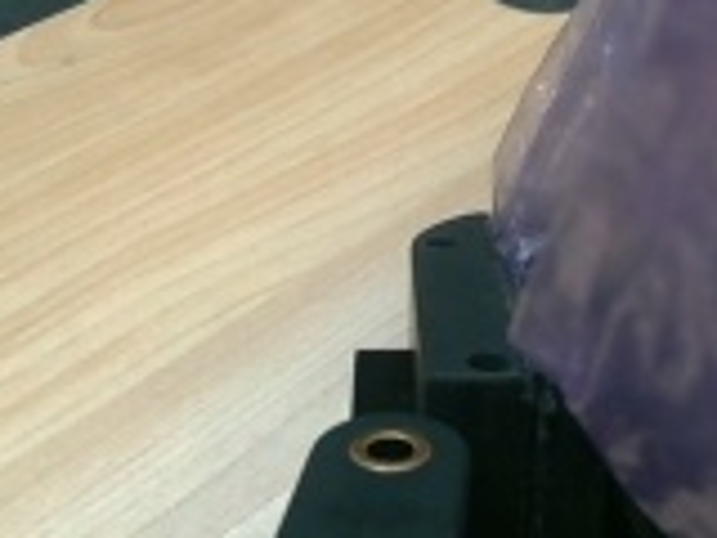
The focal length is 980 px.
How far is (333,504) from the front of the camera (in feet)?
0.22

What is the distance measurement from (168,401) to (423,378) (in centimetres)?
16.5

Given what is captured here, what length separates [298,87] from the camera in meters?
0.32

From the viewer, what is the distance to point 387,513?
0.220 ft

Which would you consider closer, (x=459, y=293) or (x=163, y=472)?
(x=459, y=293)

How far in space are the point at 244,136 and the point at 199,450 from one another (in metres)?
0.11

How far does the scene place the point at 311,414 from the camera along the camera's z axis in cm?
23.9

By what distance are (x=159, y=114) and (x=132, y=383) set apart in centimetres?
9.8

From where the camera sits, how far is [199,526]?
0.725ft

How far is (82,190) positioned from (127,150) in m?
0.02

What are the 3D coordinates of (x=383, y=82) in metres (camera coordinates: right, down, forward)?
(0.008, -0.060, 0.318)

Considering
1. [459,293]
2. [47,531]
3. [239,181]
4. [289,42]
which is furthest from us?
[289,42]

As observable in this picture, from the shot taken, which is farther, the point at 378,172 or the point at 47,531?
the point at 378,172

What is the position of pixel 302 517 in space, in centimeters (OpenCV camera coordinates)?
(-0.4, 1.7, 6.7)

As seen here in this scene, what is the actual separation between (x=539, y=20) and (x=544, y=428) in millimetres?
280

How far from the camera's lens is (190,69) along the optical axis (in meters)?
0.32

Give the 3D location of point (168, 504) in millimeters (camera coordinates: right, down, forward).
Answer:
(-43, 54, 225)

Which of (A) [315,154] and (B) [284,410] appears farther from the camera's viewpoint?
(A) [315,154]

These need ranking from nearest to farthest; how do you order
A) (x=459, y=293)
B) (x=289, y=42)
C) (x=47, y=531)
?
(x=459, y=293), (x=47, y=531), (x=289, y=42)

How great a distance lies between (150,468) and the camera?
9.08 inches

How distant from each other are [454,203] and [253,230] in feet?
0.19

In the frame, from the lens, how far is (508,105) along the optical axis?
0.31m

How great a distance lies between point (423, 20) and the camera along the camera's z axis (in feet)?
1.11
